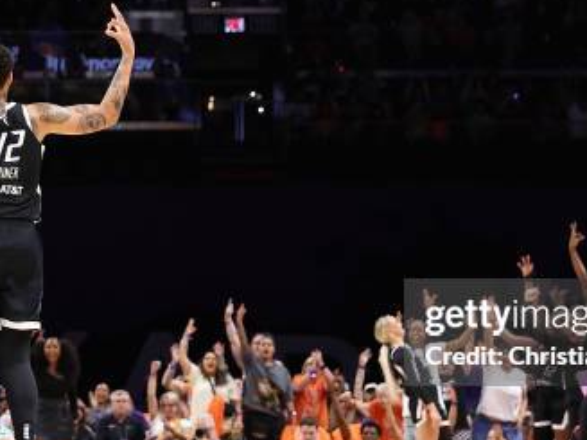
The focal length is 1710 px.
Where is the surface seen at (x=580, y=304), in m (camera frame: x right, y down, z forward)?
(2.65, 0.78, 15.76)

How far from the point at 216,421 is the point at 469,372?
9.13ft

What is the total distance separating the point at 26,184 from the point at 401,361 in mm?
6703

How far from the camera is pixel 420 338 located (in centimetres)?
1582

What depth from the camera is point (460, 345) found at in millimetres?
15989

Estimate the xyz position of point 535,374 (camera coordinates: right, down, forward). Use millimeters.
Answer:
(2065, 1315, 14580)

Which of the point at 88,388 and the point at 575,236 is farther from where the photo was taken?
the point at 88,388

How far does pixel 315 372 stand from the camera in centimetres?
1688

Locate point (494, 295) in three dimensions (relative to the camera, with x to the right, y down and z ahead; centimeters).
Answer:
(208, 78, 1769)

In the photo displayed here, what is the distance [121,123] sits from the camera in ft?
64.8

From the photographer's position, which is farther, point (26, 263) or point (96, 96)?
point (96, 96)

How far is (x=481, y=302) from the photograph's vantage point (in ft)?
57.3

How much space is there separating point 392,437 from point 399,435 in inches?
6.7

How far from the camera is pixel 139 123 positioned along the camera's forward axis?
19.6 m

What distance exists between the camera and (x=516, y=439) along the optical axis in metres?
15.5

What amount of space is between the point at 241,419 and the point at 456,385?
2351 millimetres

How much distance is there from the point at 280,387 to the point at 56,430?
221 centimetres

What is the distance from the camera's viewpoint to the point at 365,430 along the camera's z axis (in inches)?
641

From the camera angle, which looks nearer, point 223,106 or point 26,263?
point 26,263

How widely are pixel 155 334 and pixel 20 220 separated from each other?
1387 cm

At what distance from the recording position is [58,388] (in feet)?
54.4

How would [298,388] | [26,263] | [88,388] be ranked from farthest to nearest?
1. [88,388]
2. [298,388]
3. [26,263]

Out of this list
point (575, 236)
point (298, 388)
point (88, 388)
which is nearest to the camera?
point (575, 236)
